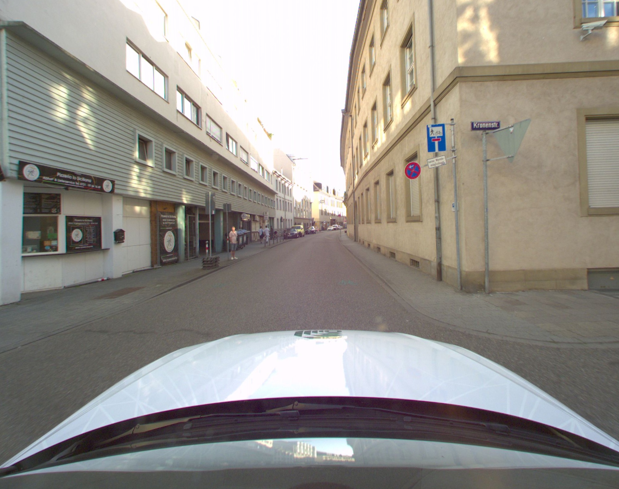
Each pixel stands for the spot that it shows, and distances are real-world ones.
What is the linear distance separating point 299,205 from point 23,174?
187 ft

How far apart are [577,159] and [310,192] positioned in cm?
7213

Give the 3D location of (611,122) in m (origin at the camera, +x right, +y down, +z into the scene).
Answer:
(6.99, -2.78, 6.38)

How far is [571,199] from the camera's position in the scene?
6.36 metres

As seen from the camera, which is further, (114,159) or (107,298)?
(114,159)

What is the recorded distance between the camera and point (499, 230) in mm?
6463

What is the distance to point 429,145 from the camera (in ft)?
21.0

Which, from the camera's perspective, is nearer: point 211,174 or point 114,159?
point 114,159

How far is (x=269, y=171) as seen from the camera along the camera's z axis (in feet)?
129

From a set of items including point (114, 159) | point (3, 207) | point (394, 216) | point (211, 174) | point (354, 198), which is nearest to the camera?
point (3, 207)

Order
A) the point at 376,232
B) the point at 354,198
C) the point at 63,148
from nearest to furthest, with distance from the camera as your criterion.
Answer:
the point at 63,148, the point at 376,232, the point at 354,198

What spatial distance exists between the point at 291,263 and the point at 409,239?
4.93 metres

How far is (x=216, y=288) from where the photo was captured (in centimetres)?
787

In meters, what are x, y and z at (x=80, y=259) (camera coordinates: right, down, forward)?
(-7.20, 0.43, 9.33)

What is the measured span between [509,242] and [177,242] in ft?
46.0

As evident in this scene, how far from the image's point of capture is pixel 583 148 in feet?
20.5

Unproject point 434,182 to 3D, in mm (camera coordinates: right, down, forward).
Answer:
(3340, -1638, 7562)

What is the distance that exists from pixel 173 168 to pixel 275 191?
26.1 m

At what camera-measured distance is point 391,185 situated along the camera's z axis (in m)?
13.1

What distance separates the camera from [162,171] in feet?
41.9

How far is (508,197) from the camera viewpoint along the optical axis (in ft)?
21.0

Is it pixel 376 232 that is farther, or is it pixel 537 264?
pixel 376 232

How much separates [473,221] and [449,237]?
2.84 ft
